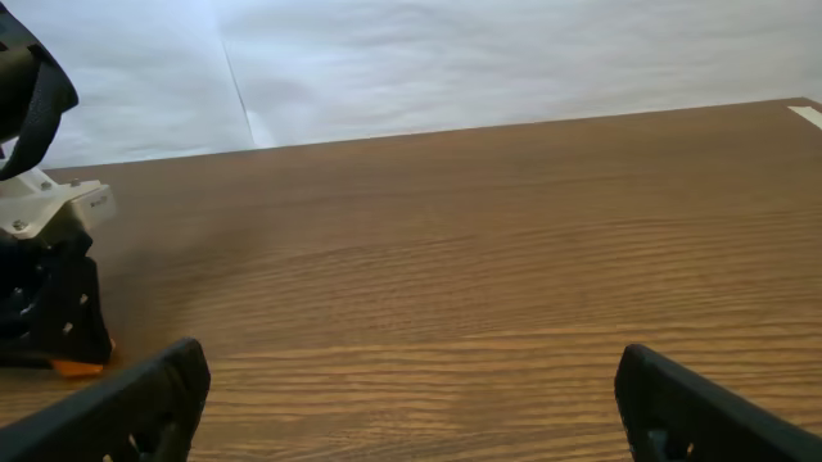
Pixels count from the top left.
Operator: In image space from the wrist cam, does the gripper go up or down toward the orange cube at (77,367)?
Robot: down
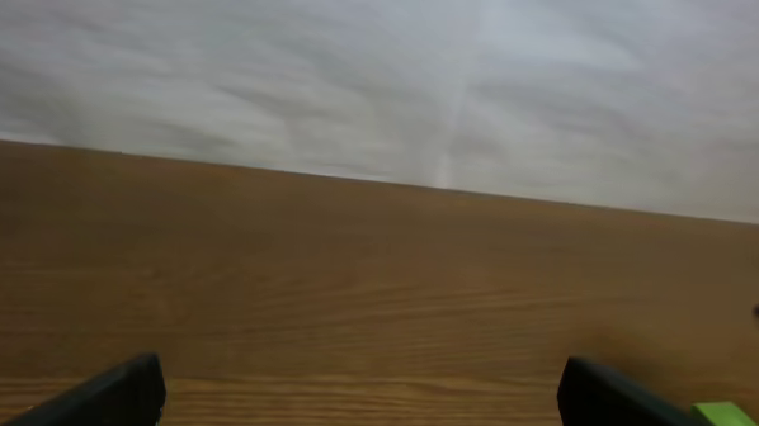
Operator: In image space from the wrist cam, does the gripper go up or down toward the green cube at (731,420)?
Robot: down
